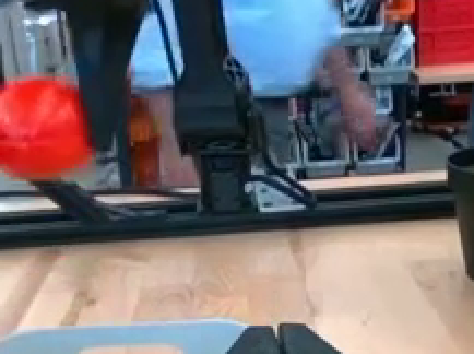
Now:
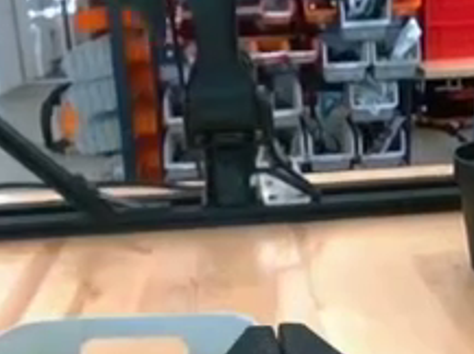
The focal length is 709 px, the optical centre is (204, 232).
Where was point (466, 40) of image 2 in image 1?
[459, 46]
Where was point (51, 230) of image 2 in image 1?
[47, 238]
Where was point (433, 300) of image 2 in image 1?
[428, 306]
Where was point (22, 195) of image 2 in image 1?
[18, 203]
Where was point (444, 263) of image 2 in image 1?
[439, 269]
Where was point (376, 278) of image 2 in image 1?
[371, 284]
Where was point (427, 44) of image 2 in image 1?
[420, 50]
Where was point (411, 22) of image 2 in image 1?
[405, 29]
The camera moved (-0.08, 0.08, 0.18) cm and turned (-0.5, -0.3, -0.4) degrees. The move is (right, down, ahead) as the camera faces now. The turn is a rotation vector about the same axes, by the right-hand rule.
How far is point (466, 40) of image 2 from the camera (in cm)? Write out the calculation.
In image 1: (459, 46)
Lens distortion: small
Without the rotation = (459, 46) rotated by (0.5, 0.3, 0.4) degrees = (465, 41)
Shift in x = 465 - 466 = -1 px, too small to triangulate
Depth by eye: about 237.5 cm
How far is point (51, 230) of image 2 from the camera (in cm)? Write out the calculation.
In image 1: (47, 238)
Lens distortion: small
Without the rotation = (47, 238) rotated by (0.5, 0.3, 0.4) degrees = (51, 231)
Shift in y = 231 - 230 = 1 px, too small to triangulate
Depth by eye: about 74.9 cm
